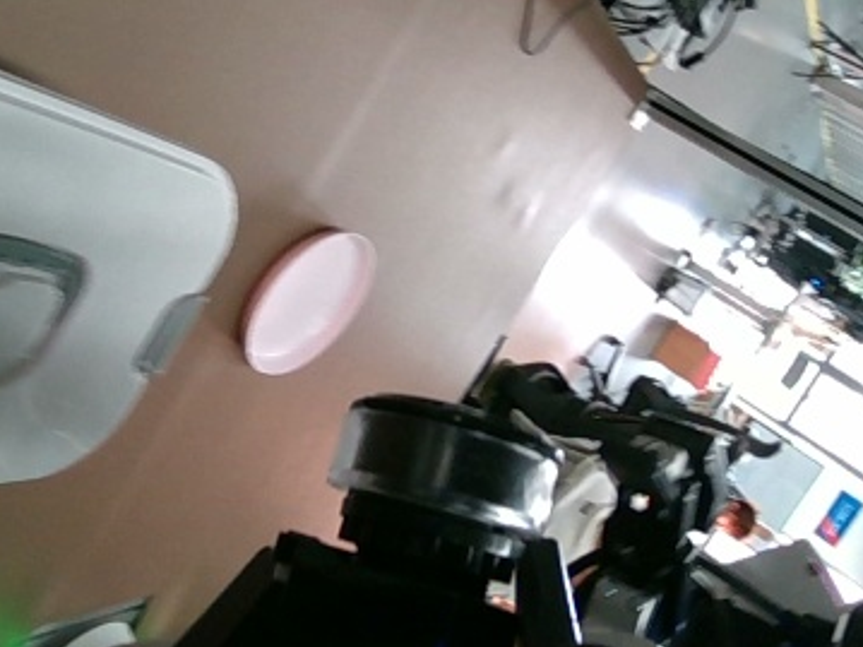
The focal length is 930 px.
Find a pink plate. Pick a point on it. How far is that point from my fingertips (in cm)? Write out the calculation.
Where the fingertips would meet: pixel (405, 590), depth: about 16.4 cm
Pink plate: pixel (313, 289), depth: about 103.5 cm
Forward = object depth - fingertip depth = 103.5 - 16.4 = 87.1 cm
Right of the fingertips: about -15.6 cm
Down from the fingertips: about -0.5 cm
Distance = sqrt(forward^2 + right^2 + down^2) = sqrt(87.1^2 + (-15.6)^2 + (-0.5)^2) = 88.5 cm
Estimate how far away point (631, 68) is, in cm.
147.8
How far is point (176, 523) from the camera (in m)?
1.093
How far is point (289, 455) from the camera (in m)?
1.241
